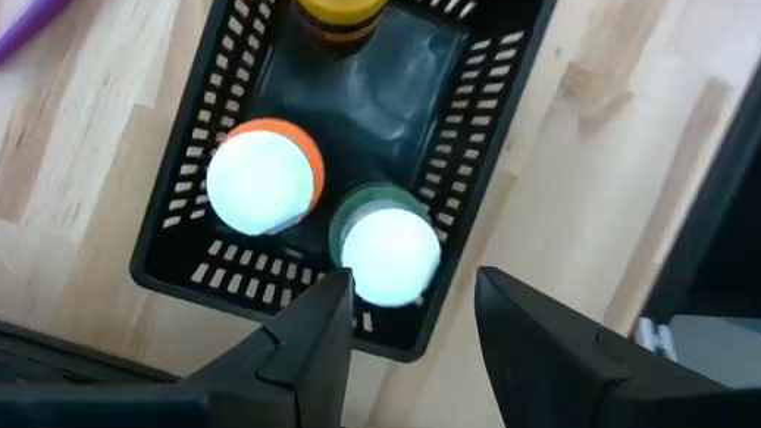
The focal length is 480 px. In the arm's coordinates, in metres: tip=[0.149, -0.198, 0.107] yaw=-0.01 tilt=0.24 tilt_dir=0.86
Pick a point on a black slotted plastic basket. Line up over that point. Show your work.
Black slotted plastic basket: pixel (494, 41)
Spot straight below the gripper: (357, 202)
Error right in the image ≈ 0.053 m
Error up in the image ≈ 0.070 m
Image right, in the arm's axes = (cos(yaw), sin(yaw)) = (cos(-0.01), sin(-0.01)) = (1.000, -0.010)
Image up, in the arm's axes = (-sin(yaw), cos(yaw)) = (0.010, 1.000)
Move = error right · image right + error up · image up = 0.053 · (1.000, -0.010) + 0.070 · (0.010, 1.000) = (0.054, 0.069) m
Goal = tip + move = (0.149, -0.198) + (0.054, 0.069) = (0.203, -0.129) m
Length of the move = √(0.054² + 0.069²) = 0.088 m
Lined up already (within 0.02 m)? 0.088 ≥ 0.02, so no
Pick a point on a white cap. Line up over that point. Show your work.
White cap: pixel (263, 177)
Spot straight below the gripper: (357, 202)
Error right in the image ≈ -0.035 m
Error up in the image ≈ 0.025 m
Image right, in the arm's axes = (cos(yaw), sin(yaw)) = (cos(-0.01), sin(-0.01)) = (1.000, -0.010)
Image up, in the arm's axes = (-sin(yaw), cos(yaw)) = (0.010, 1.000)
Move = error right · image right + error up · image up = -0.035 · (1.000, -0.010) + 0.025 · (0.010, 1.000) = (-0.035, 0.025) m
Goal = tip + move = (0.149, -0.198) + (-0.035, 0.025) = (0.114, -0.173) m
Length of the move = √((-0.035)² + 0.025²) = 0.043 m
Lined up already (within 0.02 m)? 0.043 ≥ 0.02, so no
